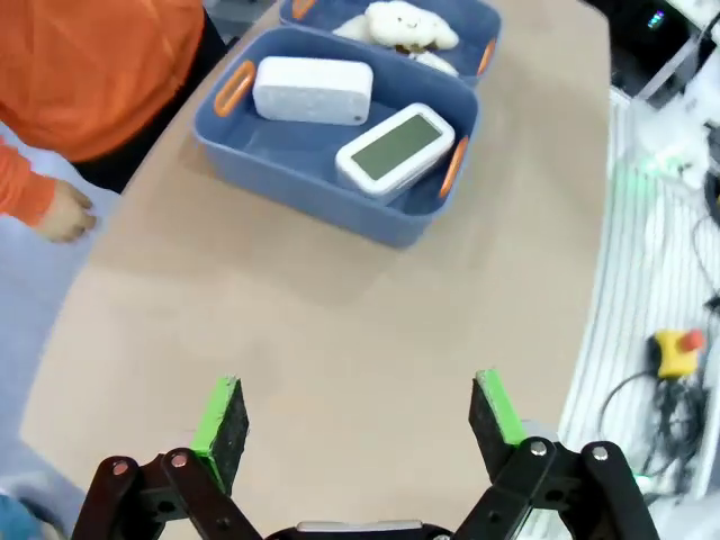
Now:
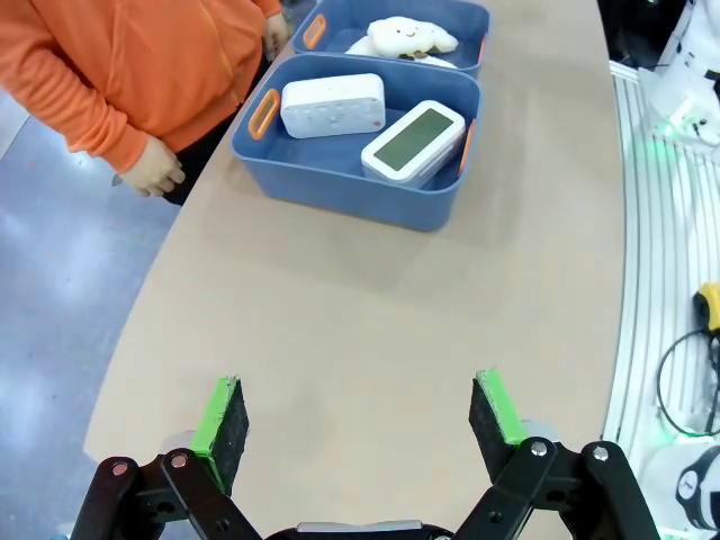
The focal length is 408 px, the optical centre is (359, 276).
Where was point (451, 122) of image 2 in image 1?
[440, 133]
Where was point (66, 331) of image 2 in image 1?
[5, 276]
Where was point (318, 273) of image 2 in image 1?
[272, 280]
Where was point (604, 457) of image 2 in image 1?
on the gripper
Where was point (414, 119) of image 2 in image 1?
[400, 123]
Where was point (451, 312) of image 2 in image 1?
[410, 340]
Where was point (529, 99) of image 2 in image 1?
[522, 115]
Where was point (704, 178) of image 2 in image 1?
[679, 220]
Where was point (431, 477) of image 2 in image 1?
[371, 508]
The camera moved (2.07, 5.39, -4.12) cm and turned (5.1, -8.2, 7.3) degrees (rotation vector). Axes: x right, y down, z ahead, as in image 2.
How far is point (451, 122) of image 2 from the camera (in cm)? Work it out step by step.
In image 1: (440, 133)
Lens distortion: too large to triangulate
Estimated depth ≈ 47.7 cm
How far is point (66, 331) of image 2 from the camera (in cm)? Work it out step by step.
In image 1: (5, 276)
Lens distortion: too large to triangulate
Estimated depth ≈ 150.7 cm
